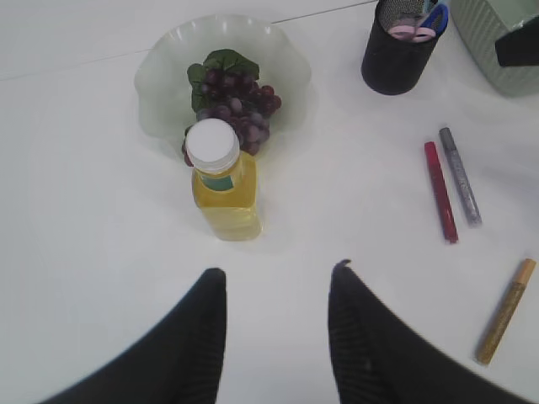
Holding the gold glue at (x=505, y=312) still, which way must the gripper be shifted, left or right as the camera sees it, to end up at the gold glue at (x=505, y=312)?
Answer: right
If this image were projected onto a thin screen and watched from in front of the screen, would the bottle at (x=223, y=180) appear to the left or right of the gold glue at (x=505, y=312)?
Answer: left
To separate the bottle at (x=223, y=180) from the gripper, is it good advice to move the bottle at (x=223, y=180) toward the camera image's right?
Answer: no
